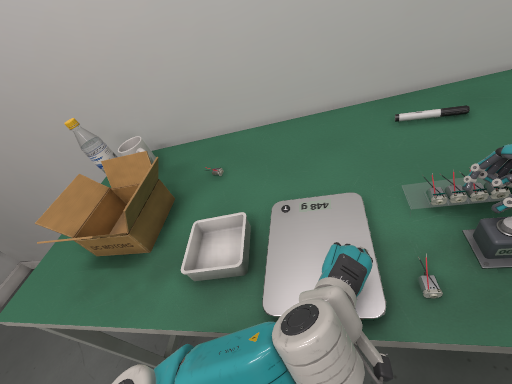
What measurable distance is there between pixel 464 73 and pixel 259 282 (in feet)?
2.325

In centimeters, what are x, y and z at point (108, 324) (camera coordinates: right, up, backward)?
(-27.0, -24.2, -45.3)

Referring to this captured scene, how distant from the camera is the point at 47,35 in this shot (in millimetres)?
670

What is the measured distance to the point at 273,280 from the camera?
39.0cm

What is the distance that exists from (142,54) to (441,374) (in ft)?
4.532

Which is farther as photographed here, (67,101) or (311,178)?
(67,101)

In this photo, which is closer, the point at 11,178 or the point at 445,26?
the point at 445,26

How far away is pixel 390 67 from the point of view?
62.6 centimetres

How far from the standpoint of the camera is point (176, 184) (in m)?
0.697

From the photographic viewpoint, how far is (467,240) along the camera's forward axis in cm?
35.4

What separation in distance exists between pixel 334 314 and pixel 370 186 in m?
0.337

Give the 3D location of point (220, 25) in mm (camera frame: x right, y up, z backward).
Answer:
(-87, 406, -604)

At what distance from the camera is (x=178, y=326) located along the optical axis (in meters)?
0.407

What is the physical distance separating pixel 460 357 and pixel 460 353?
0.51 inches

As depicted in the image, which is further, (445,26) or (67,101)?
(67,101)

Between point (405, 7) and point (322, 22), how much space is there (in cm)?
17.4

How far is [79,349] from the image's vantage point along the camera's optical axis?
1.353 meters

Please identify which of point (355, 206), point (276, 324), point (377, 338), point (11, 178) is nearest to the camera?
point (276, 324)

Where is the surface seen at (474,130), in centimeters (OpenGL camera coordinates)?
(43.2, 12.2, -48.9)

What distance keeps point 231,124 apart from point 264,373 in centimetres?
71.0

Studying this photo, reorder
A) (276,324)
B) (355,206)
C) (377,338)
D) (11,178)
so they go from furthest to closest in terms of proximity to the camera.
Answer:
(11,178) → (355,206) → (377,338) → (276,324)

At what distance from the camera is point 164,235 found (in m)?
0.569

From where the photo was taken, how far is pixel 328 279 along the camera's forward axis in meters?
0.261
